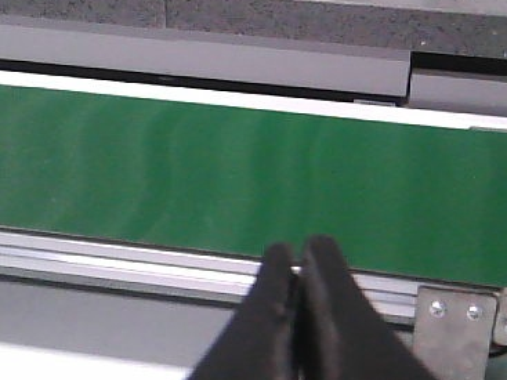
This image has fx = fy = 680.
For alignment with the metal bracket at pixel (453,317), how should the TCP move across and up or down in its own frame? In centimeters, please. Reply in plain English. The in-plane displacement from the gripper axis to the metal bracket at pixel (453,317) amounts to 6.6 centimetres to the right and 12.1 centimetres down.
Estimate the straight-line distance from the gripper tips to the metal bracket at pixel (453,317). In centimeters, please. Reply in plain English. The metal bracket at pixel (453,317) is located 20.4 centimetres from the end effector's fingertips.
